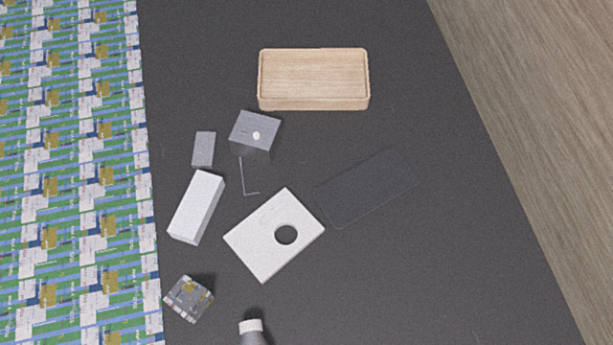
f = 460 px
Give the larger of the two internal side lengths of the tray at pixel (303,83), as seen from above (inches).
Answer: 7.1
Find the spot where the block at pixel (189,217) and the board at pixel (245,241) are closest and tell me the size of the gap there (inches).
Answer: 1.3
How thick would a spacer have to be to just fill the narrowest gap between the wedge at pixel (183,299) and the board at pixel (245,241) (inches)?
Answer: 2.4
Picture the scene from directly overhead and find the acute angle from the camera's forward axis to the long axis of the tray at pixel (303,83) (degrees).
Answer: 90
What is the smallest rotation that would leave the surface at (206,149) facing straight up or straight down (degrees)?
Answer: 1
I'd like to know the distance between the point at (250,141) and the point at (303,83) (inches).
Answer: 6.7
